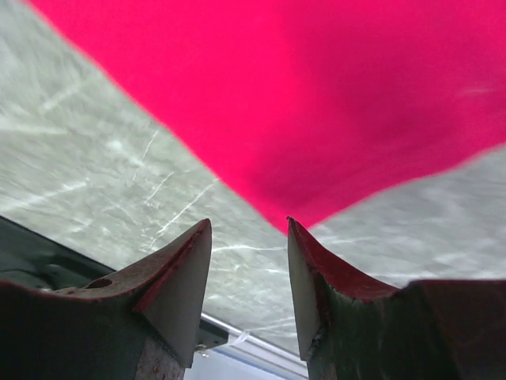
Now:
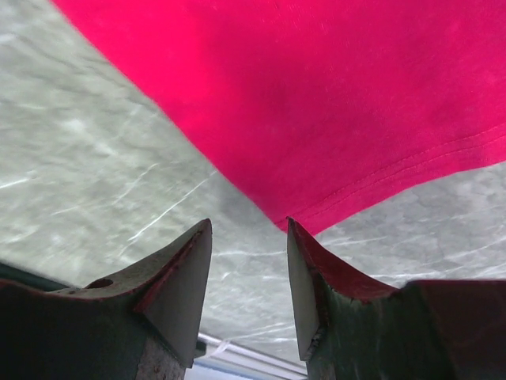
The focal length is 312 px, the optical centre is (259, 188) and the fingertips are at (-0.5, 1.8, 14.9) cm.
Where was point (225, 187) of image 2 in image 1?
[227, 191]
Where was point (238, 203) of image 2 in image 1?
[238, 204]
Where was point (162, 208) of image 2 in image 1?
[180, 207]
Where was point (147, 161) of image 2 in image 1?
[166, 170]
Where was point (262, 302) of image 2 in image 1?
[271, 294]
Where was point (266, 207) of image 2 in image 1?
[263, 208]
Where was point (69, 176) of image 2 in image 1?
[113, 182]
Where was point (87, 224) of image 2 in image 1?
[126, 219]
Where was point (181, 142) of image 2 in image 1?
[190, 156]
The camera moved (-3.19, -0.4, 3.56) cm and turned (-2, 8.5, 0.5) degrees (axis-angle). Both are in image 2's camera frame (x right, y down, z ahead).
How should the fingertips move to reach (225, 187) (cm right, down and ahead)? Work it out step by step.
Same point in image 1: (227, 191)
Lens distortion: small
With the camera's turn undone = (227, 191) rotated by (2, -8.5, -0.5) degrees = (179, 181)
Parallax in x = 179 - 225 = -46 px
Pixels from centre = 179 - 259 = -80 px
Depth = (focal length · move right - pixels from centre · move ahead) / parallax = (312 · (-3.19) - (-80) · 3.56) / (-46) = (-995.28 - (-284.8)) / (-46) = -710.48 / (-46) = 15.4 cm
Right of the camera = (x - centre x) · depth / focal length = (225 - 259) · 15.4 / 312 = -1.7 cm
Down from the camera = (y - centre y) · depth / focal length = (187 - 188) · 15.4 / 312 = 0.0 cm
Offset = (right, down, depth) - fingertips = (-1.7, 0.0, 15.4) - (-0.5, 1.8, 14.9) = (-1.2, -1.8, 0.5) cm
Would closing now pinch that exact spot? no
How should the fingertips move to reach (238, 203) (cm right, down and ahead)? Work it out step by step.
Same point in image 1: (238, 204)
Lens distortion: small
With the camera's turn undone = (238, 204) rotated by (2, -8.5, -0.5) degrees = (191, 194)
Parallax in x = 191 - 238 = -47 px
Pixels from centre = 191 - 259 = -68 px
Depth = (focal length · move right - pixels from centre · move ahead) / parallax = (312 · (-3.19) - (-68) · 3.56) / (-47) = (-995.28 - (-242.08)) / (-47) = -753.2 / (-47) = 16.0 cm
Right of the camera = (x - centre x) · depth / focal length = (238 - 259) · 16.0 / 312 = -1.1 cm
Down from the camera = (y - centre y) · depth / focal length = (203 - 188) · 16.0 / 312 = 0.8 cm
Offset = (right, down, depth) - fingertips = (-1.1, 0.8, 16.0) - (-0.5, 1.8, 14.9) = (-0.6, -1.0, 1.1) cm
Would closing now pinch that exact spot? no
